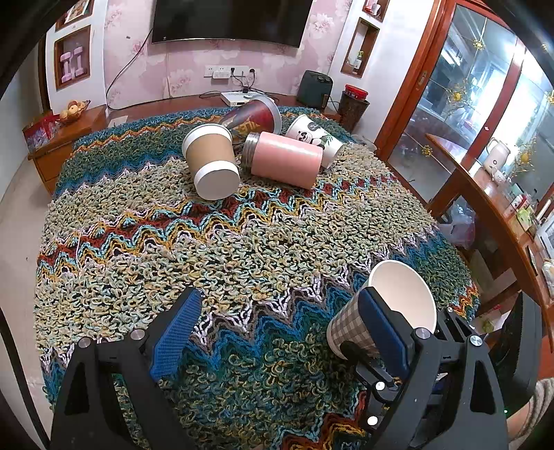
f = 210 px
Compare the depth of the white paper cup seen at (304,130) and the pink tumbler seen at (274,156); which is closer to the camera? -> the pink tumbler
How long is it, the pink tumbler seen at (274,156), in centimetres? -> around 10.2 cm
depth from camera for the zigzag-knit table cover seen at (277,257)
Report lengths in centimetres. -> around 22.8 cm
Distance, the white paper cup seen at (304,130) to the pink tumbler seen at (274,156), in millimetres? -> around 96 mm
